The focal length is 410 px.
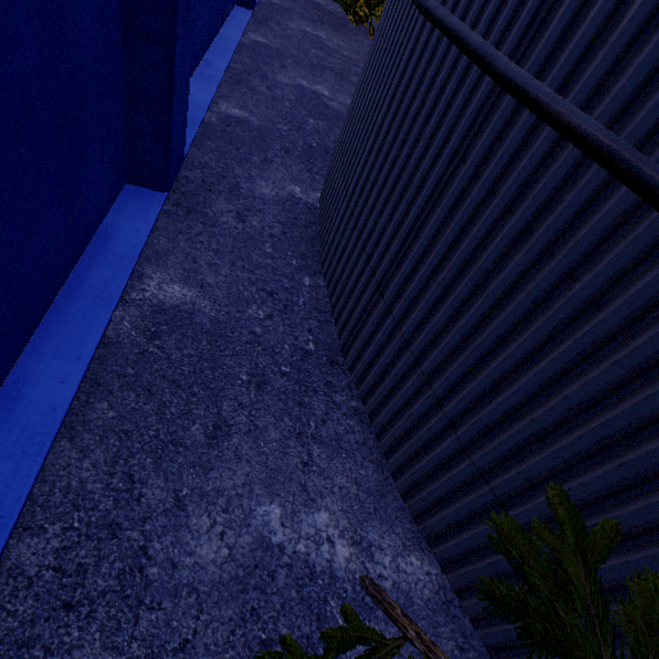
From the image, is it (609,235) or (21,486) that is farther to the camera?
(21,486)

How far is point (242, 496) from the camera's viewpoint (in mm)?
3138

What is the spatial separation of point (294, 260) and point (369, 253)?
1.45 metres

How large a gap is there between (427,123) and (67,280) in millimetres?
3489

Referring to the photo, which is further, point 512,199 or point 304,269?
point 304,269

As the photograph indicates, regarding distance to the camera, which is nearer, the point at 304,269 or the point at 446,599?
the point at 446,599

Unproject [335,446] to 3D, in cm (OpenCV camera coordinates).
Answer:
(4, 103, 367)

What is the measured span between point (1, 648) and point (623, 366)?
3537 mm

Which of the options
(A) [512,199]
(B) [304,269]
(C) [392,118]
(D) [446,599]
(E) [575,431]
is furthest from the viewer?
(B) [304,269]

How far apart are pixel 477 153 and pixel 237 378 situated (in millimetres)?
2646

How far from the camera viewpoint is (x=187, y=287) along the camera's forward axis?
426 cm

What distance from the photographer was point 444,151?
292cm

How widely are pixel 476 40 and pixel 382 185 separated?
4.36 ft

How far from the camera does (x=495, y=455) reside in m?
2.68

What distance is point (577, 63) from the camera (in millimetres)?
2043

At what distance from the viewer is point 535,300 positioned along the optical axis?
233 cm

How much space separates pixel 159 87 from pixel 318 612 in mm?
4940

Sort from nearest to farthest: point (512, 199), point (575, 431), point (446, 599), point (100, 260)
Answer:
point (575, 431), point (512, 199), point (446, 599), point (100, 260)

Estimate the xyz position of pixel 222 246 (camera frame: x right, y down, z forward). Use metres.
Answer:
(-1.30, -1.00, 4.84)

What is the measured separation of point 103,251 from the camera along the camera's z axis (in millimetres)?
4133

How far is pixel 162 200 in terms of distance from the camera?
4950 mm

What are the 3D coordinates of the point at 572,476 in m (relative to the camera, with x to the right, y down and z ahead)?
(1.29, 0.78, 2.28)

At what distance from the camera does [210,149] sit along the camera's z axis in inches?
242
